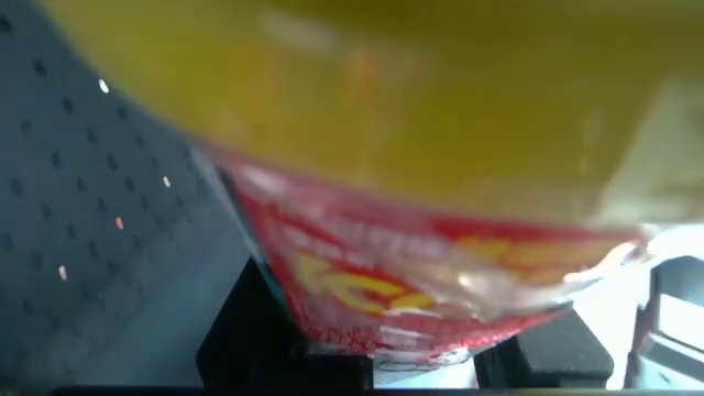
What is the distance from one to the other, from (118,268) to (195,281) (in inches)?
2.76

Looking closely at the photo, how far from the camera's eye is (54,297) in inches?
9.81

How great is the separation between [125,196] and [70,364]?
140 mm

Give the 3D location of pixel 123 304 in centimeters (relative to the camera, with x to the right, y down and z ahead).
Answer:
(-19.3, 9.0, 30.7)

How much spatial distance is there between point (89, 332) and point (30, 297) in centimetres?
6.7

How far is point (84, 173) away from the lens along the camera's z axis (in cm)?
23.6

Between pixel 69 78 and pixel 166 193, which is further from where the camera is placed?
pixel 166 193

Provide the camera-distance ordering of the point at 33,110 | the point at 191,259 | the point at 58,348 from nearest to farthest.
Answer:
the point at 33,110, the point at 58,348, the point at 191,259

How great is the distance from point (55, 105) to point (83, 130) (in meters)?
0.02

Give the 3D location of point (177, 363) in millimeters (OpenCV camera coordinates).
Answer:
(-144, 137, 300)

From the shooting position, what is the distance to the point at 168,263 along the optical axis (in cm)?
33.6

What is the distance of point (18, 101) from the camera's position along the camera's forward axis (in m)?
0.19

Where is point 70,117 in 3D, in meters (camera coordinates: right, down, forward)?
(-0.166, -0.047, 0.216)

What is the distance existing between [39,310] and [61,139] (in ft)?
0.39

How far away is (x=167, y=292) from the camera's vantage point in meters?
0.34

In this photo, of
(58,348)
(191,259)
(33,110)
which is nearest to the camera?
(33,110)

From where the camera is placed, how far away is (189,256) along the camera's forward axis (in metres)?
0.36

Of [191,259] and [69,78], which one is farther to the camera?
[191,259]

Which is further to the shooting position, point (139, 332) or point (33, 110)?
point (139, 332)

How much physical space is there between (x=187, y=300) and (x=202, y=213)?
0.266 feet

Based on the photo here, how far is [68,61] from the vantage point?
204 millimetres

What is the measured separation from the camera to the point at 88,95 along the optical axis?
0.723 ft

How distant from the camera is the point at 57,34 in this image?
196 mm
